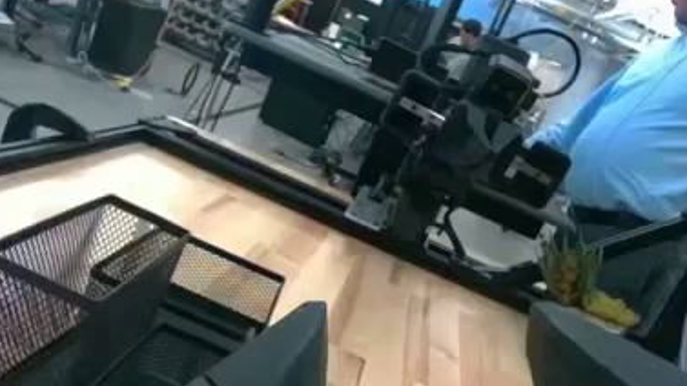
[request] Determine the additional camera distance of the surface at <527, 172> over the surface at <166, 275>. [centimetres]
[reply] 25.6 cm
[request] From this vantage point, how far off is the surface at <511, 77> in centimetres?
[reply] 54.3 cm
[request] How much distance separates the camera from the surface at <66, 155> in centimetres?
[reply] 65.4 cm
[request] what depth is the surface at <212, 175> at
[centimetres]
[reply] 80.5 cm
[request] How far does the surface at <596, 255> lie from the point of view of this shot in centimetres?
[reply] 73.7 cm
[request] dist the surface at <66, 155> to the surface at <166, 275> in centimetres?
[reply] 36.3 cm
[request] what is distance between the surface at <596, 255> and the surface at <511, 77>
[centimetres]
[reply] 31.8 cm
